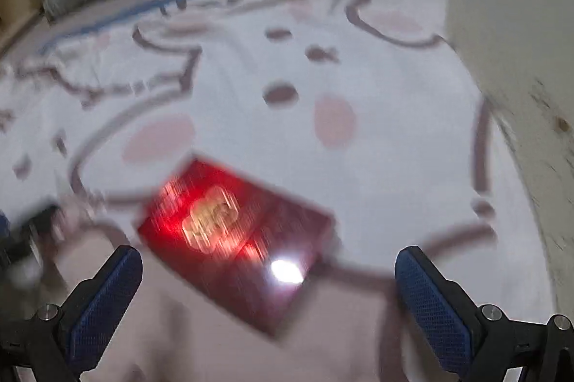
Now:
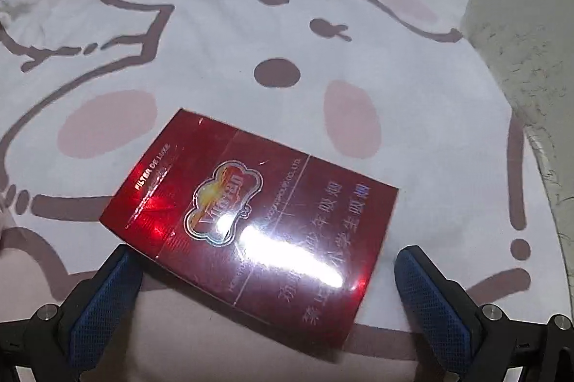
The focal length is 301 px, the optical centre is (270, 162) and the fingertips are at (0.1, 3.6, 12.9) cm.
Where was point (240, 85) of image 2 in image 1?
[252, 107]
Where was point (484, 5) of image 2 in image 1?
[457, 10]
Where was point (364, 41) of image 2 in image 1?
[351, 59]
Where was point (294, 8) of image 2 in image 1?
[294, 40]
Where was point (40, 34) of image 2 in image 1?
[93, 78]
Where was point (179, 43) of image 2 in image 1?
[207, 78]
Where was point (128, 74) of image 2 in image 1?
[172, 105]
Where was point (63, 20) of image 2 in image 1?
[111, 65]
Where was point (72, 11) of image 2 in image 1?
[118, 57]
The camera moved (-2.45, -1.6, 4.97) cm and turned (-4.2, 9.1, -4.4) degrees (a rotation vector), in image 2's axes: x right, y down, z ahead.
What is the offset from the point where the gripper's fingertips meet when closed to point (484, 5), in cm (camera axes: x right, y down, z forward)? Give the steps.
Same point in image 1: (457, 10)
Lens distortion: too large to triangulate
Depth by eye ≈ 16.2 cm
Right of the camera ≈ 16.4 cm
Down from the camera ≈ -12.0 cm
Offset = (right, down, depth) − fingertips = (16.4, -12.0, 16.2) − (0.1, 3.6, 12.9) = (16.3, -15.6, 3.3) cm
Between the fingers? no
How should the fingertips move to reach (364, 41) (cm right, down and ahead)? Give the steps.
Same point in image 1: (351, 59)
Lens distortion: significant, but it mostly cancels in the depth
With the camera's turn undone = (351, 59) rotated by (4.2, -9.1, 4.4) degrees = (311, 42)
Shift in x = 311 − 364 = -53 px
Pixels from centre = 311 − 270 = 41 px
Depth = (focal length × move right − pixels from centre × move ahead) / shift = (301 × (-2.45) − 41 × 4.97) / (-53) = (-737.45 − 203.77) / (-53) = -941.22 / (-53) = 17.8 cm
Right of the camera ≈ 6.2 cm
Down from the camera ≈ -7.9 cm
Offset = (right, down, depth) − fingertips = (6.2, -7.9, 17.8) − (0.1, 3.6, 12.9) = (6.1, -11.5, 4.9) cm
Between the fingers? no
